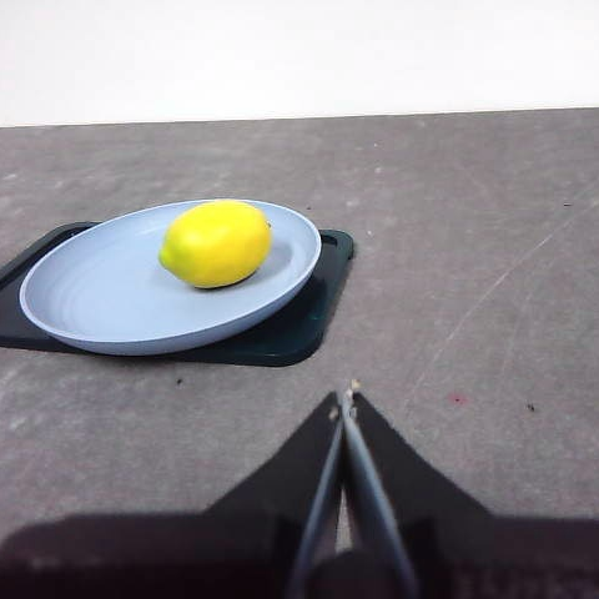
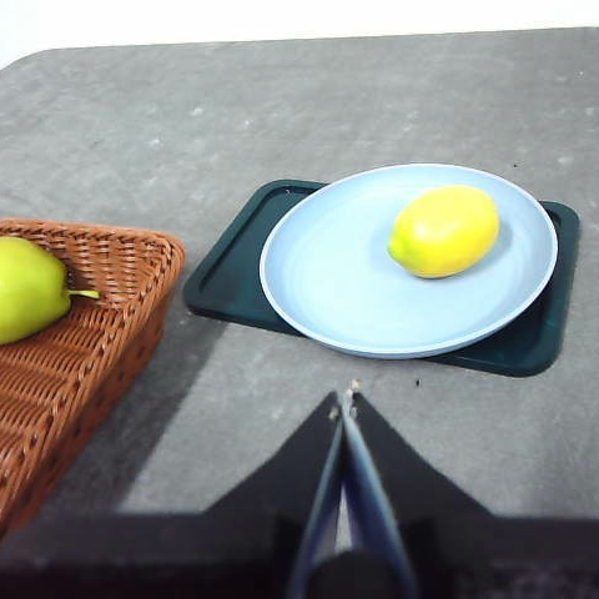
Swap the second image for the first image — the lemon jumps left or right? left
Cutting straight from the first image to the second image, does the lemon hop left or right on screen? right
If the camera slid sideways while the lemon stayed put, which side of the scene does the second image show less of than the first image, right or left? right
